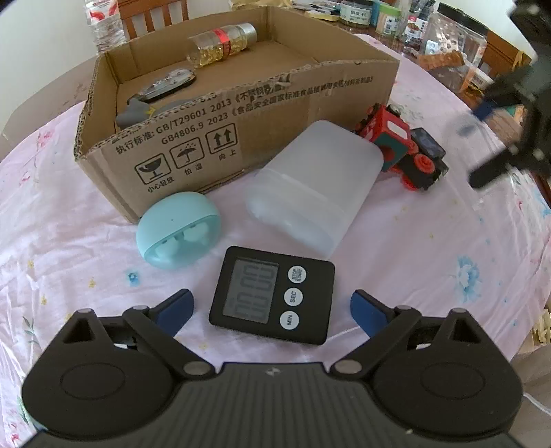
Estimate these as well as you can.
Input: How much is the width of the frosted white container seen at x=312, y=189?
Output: I'd put it at 6.0 centimeters.
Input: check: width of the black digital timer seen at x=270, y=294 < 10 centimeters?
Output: Yep
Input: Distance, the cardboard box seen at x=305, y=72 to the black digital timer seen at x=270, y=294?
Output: Somewhere around 13.7 centimeters.
